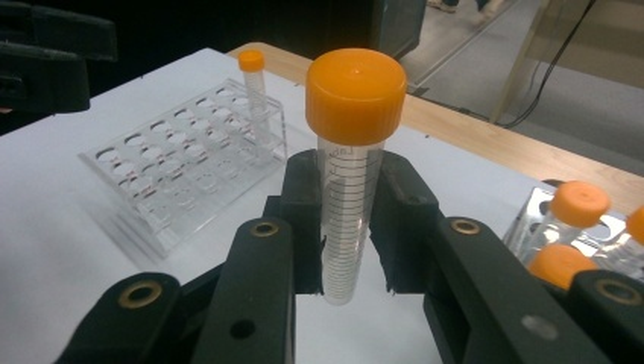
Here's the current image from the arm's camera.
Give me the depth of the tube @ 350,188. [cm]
about 7.9cm
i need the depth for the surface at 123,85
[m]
about 0.471m
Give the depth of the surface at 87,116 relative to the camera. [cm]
about 41.8cm
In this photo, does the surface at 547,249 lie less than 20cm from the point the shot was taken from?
yep
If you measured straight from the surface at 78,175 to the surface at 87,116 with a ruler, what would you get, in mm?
about 116mm
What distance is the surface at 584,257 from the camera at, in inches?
about 4.9in
